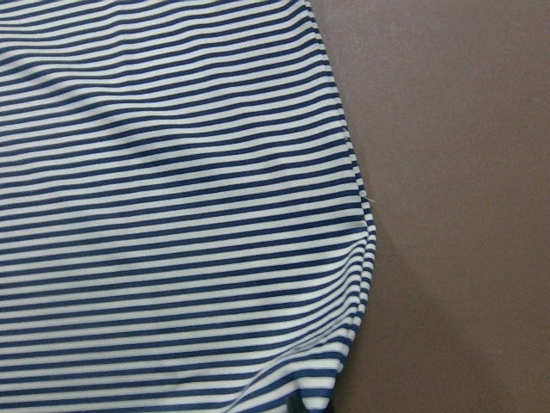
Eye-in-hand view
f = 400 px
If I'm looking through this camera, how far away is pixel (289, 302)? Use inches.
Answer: Close to 7.9 in.
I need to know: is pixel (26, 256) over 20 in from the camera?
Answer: No
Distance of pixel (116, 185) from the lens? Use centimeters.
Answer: 22.0 cm or so.
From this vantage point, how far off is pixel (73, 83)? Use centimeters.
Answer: Pixel (73, 83) sits about 23.1 cm away.
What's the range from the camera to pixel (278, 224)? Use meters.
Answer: Roughly 0.207 m from the viewpoint.
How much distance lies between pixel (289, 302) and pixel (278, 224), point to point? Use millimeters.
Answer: It's about 40 mm.
